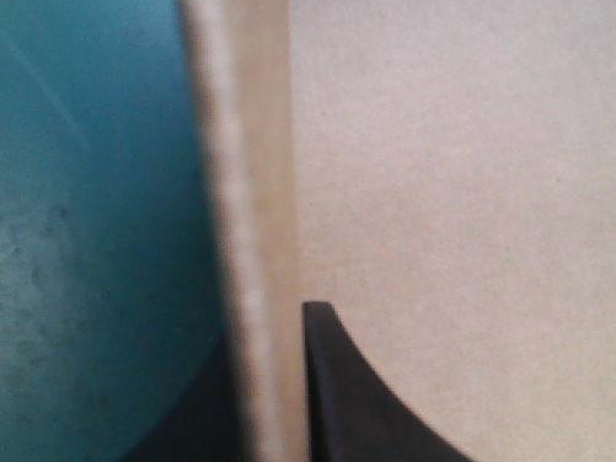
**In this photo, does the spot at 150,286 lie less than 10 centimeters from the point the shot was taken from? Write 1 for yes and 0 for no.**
0

